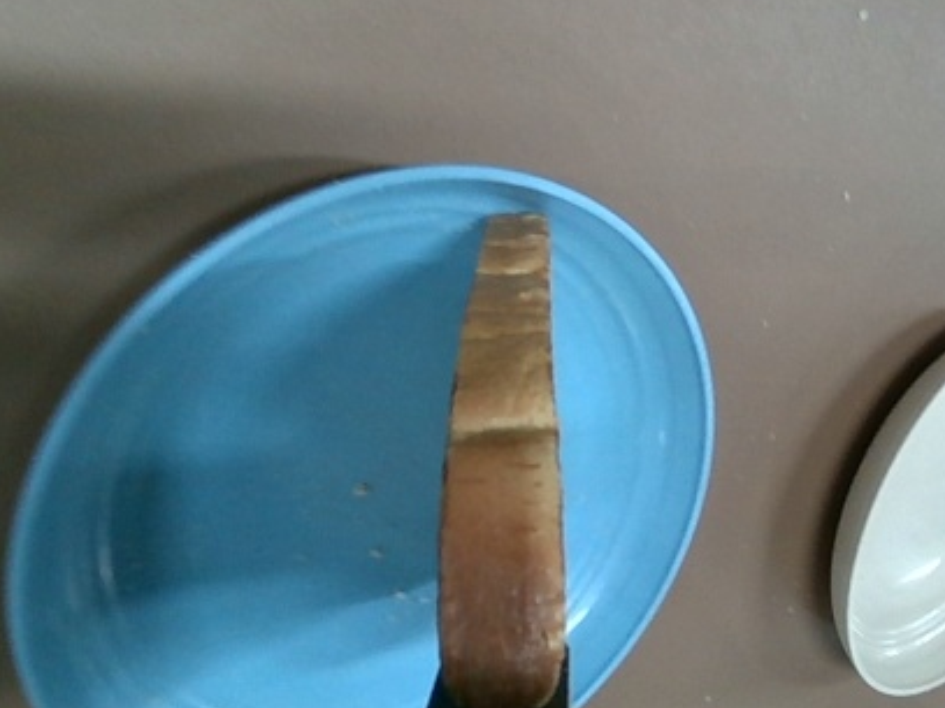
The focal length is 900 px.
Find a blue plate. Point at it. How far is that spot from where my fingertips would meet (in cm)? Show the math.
Where the fingertips would meet: at (503, 693), depth ≈ 16.4 cm
Blue plate: at (219, 593), depth ≈ 22.9 cm
Ahead = object depth - fingertip depth = 22.9 - 16.4 = 6.5 cm
Right of the fingertips ≈ -7.7 cm
Down from the fingertips ≈ -0.1 cm
Straight-line distance = √(ahead² + right² + down²) = √(6.5² + (-7.7)² + (-0.1)²) = 10.1 cm
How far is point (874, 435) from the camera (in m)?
0.384
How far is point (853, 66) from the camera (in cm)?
30.4
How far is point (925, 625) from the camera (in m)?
0.443
